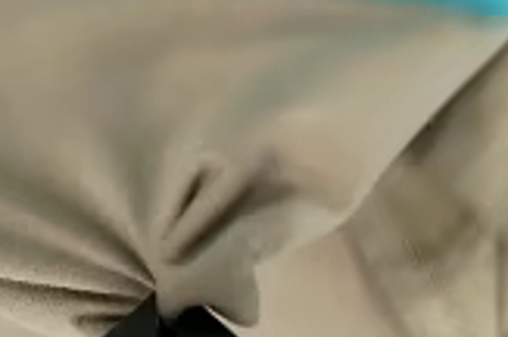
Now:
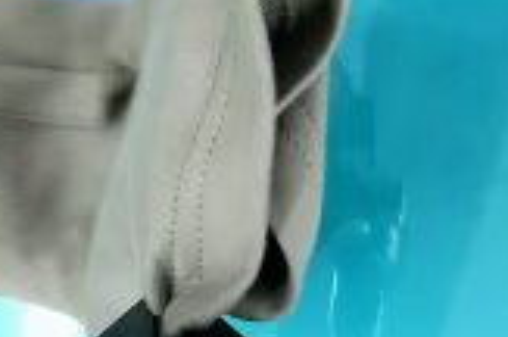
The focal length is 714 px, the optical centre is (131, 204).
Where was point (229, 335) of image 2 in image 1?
on the gripper
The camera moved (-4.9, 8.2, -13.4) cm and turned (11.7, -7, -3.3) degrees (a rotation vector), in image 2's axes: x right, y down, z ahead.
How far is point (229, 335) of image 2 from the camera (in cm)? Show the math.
Match in image 1: it moves with the camera, so can't triangulate
Depth ≈ 14.1 cm
